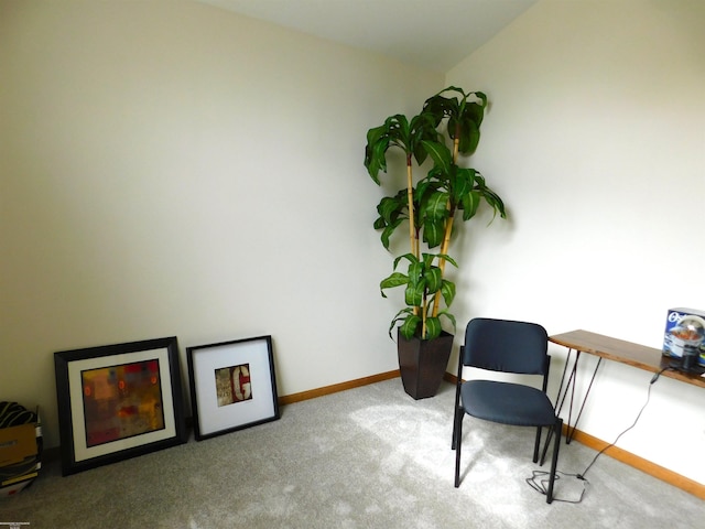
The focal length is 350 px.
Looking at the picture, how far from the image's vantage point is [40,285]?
6.17 feet

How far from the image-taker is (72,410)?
1.91 metres

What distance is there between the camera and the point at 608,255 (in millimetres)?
2107

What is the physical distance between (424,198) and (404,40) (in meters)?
1.22

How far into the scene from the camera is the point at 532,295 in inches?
99.8

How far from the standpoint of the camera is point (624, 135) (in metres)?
2.03

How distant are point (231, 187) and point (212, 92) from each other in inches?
23.8

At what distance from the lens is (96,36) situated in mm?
1901

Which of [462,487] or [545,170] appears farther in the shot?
[545,170]

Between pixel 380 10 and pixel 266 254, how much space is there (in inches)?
71.5

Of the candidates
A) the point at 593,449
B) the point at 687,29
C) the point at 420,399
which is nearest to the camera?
the point at 687,29

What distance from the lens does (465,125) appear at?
2.80m

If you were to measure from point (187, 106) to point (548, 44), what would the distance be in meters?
2.40

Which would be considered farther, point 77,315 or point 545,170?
point 545,170

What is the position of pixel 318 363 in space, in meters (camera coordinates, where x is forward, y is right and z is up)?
(2.78, -0.27, -0.79)

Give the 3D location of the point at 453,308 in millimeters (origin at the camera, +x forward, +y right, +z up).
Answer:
(3119, 904, -390)

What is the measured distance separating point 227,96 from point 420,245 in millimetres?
1949

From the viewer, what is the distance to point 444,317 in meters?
3.23

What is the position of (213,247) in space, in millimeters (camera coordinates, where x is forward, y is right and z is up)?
(2309, -925, 113)

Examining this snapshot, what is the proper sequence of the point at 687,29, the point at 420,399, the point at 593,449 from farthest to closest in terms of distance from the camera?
the point at 420,399 > the point at 593,449 > the point at 687,29

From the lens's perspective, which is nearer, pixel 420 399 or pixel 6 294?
pixel 6 294

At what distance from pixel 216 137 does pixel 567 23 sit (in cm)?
238

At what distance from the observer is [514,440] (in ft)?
7.39
